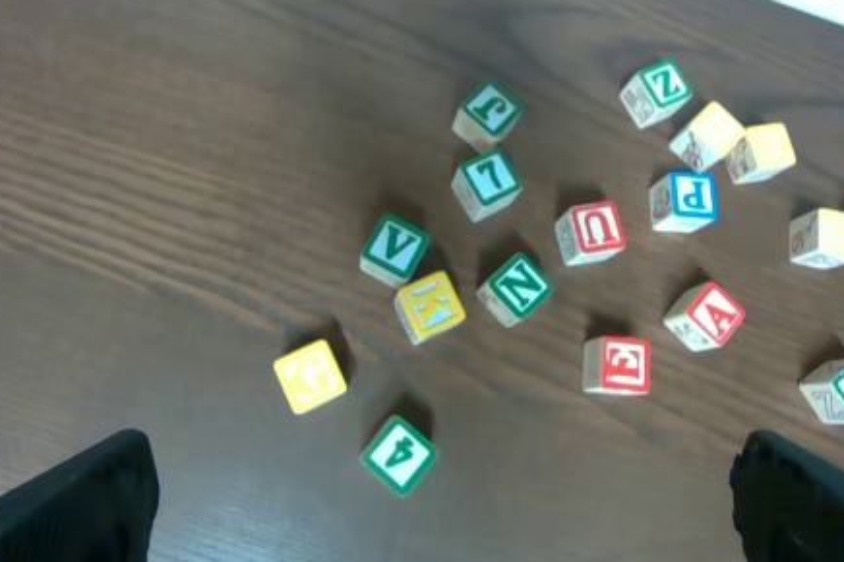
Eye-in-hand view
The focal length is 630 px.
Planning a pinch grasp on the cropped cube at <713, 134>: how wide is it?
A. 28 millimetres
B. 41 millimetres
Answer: B
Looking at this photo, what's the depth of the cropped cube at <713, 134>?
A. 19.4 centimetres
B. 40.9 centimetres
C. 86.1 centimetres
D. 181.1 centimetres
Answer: B
